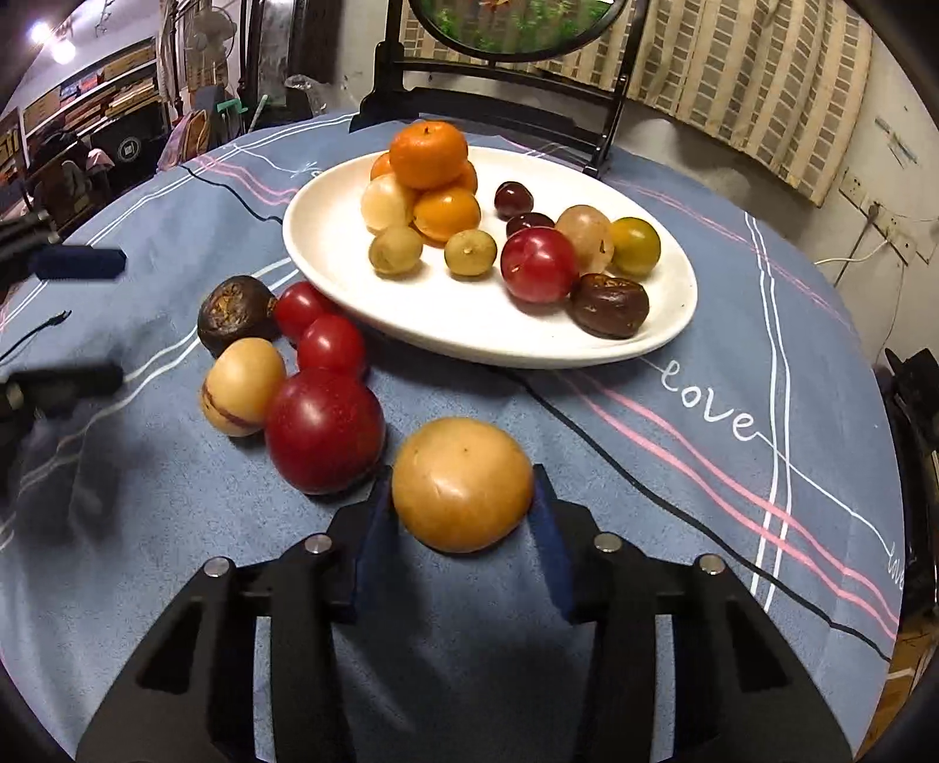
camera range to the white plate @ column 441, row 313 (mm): 171
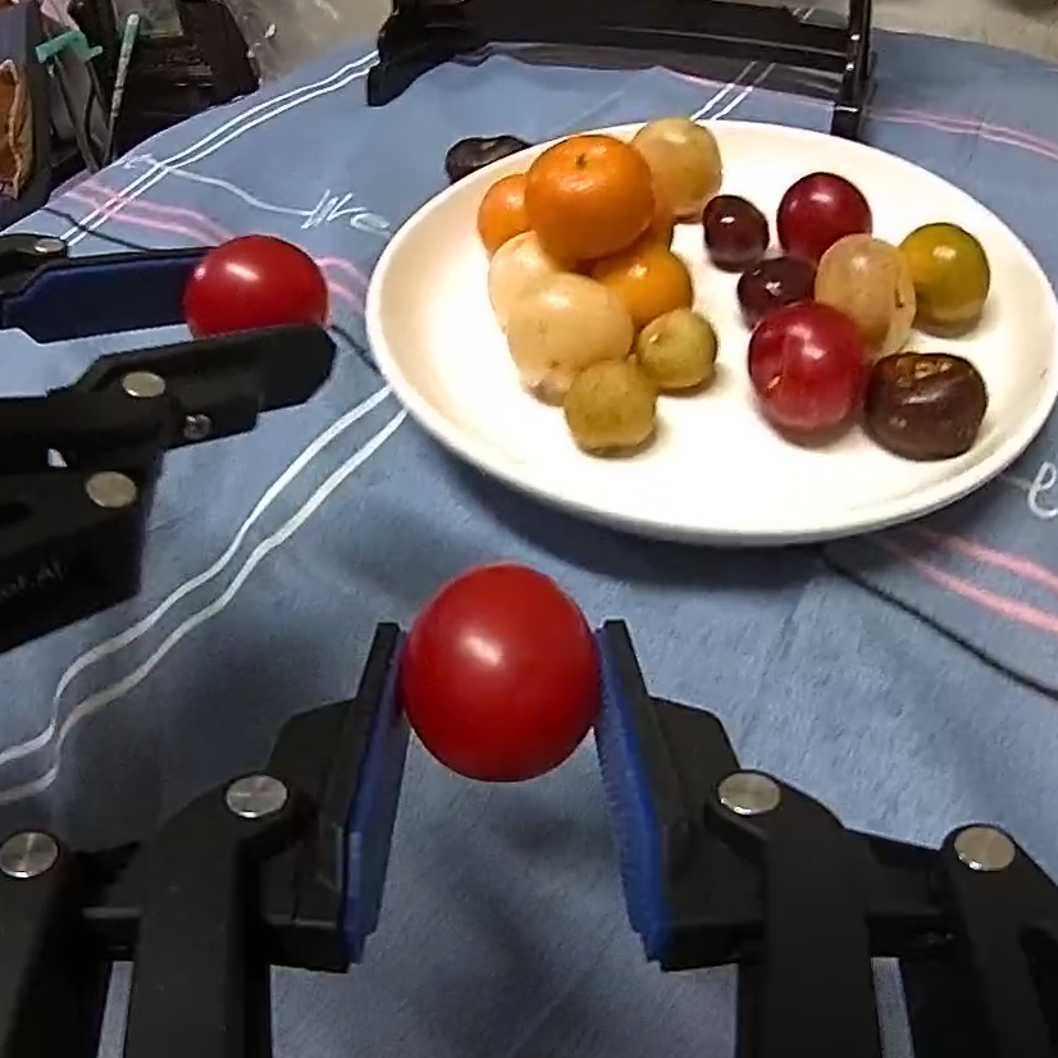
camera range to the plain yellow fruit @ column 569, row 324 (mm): 241
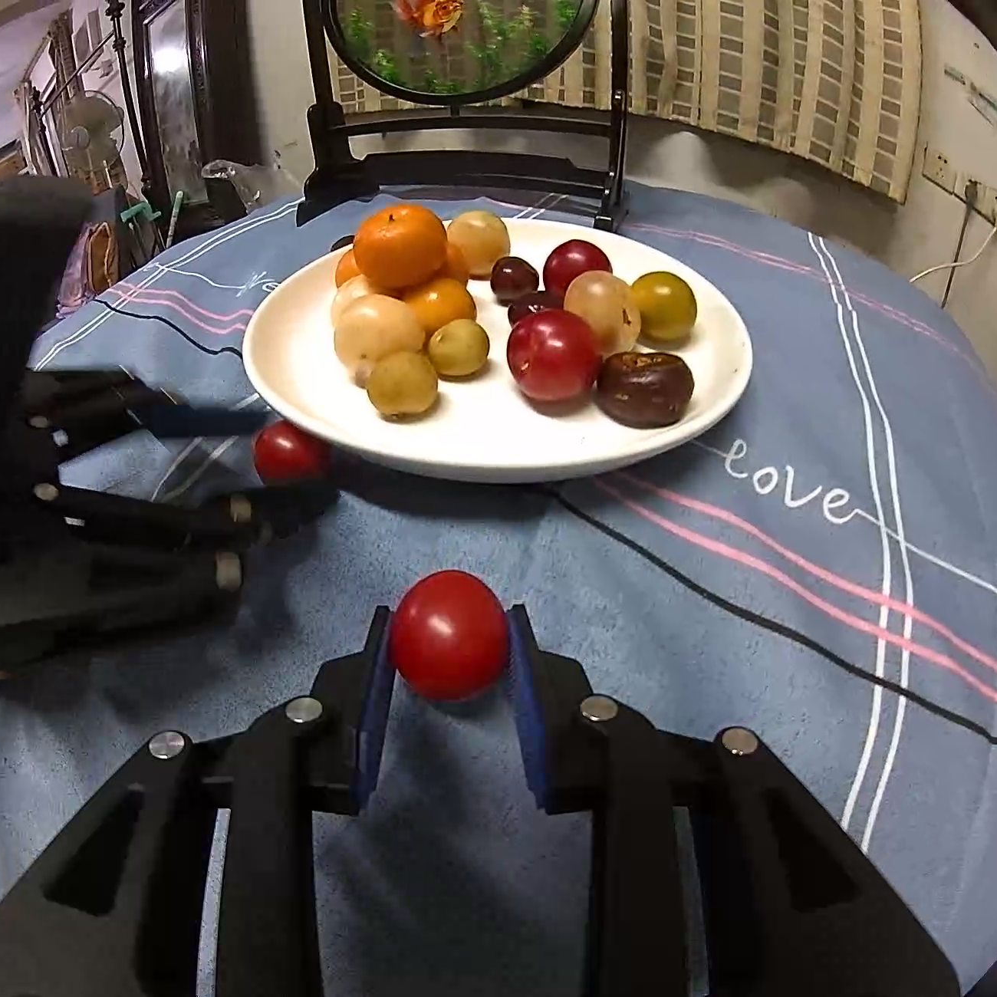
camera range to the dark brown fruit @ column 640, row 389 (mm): 169
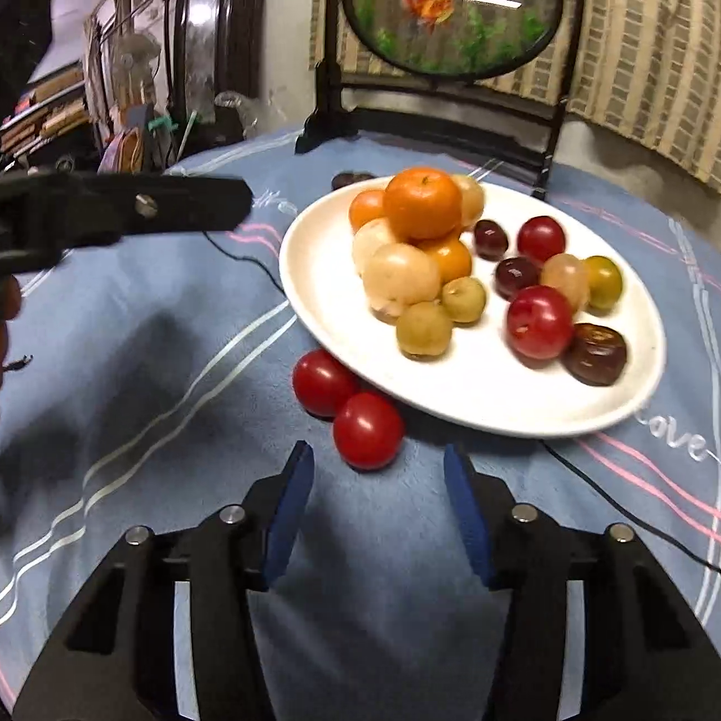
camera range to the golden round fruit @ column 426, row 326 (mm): 160
